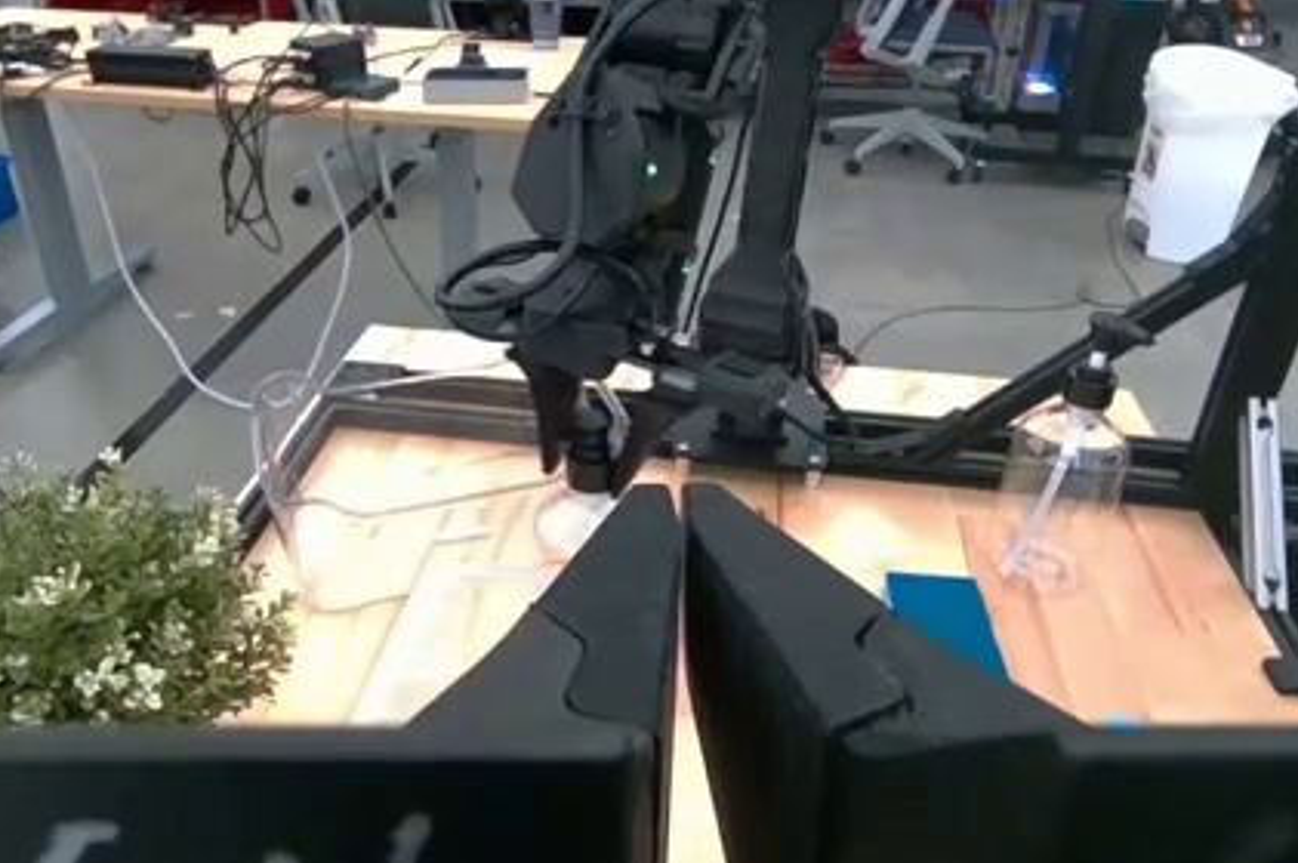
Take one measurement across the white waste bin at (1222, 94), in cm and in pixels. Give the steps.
Actual size ≈ 64.0 cm
Edges: (1142, 247), (1238, 54)
Apparent size = sqrt((1238 - 1142)^2 + (247 - 54)^2) = 216 px
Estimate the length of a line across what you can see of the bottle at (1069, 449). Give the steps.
Actual size ≈ 20.0 cm
Edges: (1039, 586), (1100, 315)
Apparent size = sqrt((1100 - 1039)^2 + (586 - 315)^2) = 278 px
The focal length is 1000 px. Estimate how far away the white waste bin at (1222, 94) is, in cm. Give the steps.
Distance = focal length * actual size / apparent size = 1000 * 64.0 / 216 = 296.3 cm
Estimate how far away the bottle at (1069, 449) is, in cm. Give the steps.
Distance = focal length * actual size / apparent size = 1000 * 20.0 / 278 = 71.9 cm
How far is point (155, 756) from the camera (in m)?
0.034
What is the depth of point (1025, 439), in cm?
72.7
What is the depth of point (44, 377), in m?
2.604
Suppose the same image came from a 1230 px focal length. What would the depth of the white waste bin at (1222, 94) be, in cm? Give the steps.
Distance = focal length * actual size / apparent size = 1230 * 64.0 / 216 = 364.4 cm
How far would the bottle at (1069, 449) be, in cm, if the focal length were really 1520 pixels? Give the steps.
Distance = focal length * actual size / apparent size = 1520 * 20.0 / 278 = 109.4 cm
